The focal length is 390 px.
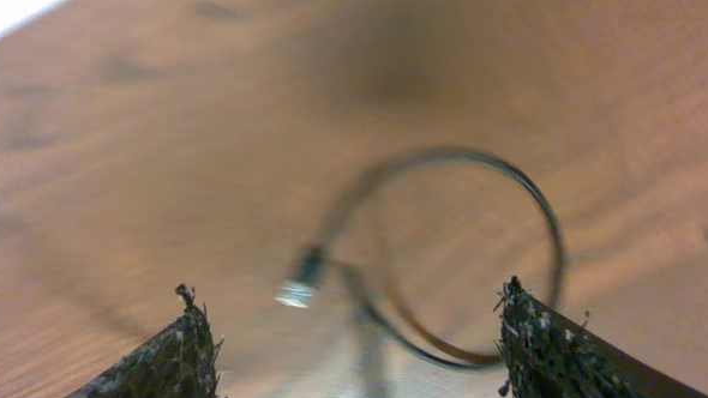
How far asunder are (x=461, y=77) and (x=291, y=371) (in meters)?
0.207

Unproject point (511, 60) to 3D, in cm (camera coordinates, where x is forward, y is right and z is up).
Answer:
(23.6, 9.5, 8.4)

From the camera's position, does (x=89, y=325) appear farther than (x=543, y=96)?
Yes

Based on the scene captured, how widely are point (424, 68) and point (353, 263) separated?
0.128m

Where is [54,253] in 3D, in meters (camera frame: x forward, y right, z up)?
(0.265, -0.209, -0.038)

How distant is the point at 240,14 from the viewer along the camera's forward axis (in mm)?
263

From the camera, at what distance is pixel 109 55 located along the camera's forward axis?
0.897 ft

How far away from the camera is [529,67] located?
23.4 centimetres

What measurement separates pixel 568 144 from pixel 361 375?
182 mm

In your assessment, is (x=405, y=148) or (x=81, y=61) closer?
(x=405, y=148)

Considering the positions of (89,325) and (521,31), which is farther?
(89,325)

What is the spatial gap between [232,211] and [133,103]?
10.8 centimetres

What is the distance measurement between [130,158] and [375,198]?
0.562 feet

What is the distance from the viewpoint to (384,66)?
246 millimetres

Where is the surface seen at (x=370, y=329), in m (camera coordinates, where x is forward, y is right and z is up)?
(0.233, 0.010, -0.077)

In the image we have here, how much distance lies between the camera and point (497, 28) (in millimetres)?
239

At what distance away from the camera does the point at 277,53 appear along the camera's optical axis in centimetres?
25.6

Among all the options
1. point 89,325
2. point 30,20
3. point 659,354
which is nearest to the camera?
point 659,354

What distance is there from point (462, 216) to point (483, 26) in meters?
0.118

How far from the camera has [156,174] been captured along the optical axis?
0.854ft

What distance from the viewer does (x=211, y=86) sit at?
0.261 meters

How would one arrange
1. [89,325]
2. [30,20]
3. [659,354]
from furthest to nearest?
[30,20] > [89,325] > [659,354]

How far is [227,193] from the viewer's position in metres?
0.252
